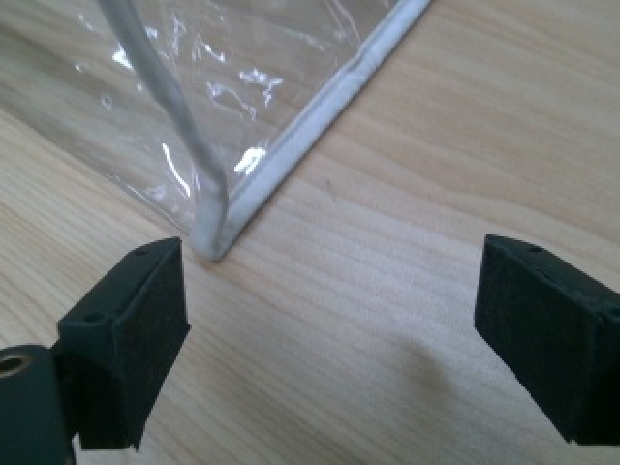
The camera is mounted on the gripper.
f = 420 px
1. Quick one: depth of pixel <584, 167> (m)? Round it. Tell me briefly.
0.16 meters, roughly.
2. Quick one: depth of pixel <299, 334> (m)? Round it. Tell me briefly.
0.12 meters, roughly.
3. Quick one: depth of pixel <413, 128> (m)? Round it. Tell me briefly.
0.16 meters, roughly.
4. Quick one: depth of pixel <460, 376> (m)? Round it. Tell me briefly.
0.12 meters, roughly.
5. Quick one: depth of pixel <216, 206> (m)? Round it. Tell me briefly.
0.13 meters, roughly.
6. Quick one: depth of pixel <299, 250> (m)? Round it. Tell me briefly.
0.13 meters, roughly.
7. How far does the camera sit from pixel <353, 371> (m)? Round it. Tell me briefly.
Roughly 0.12 meters from the viewpoint.
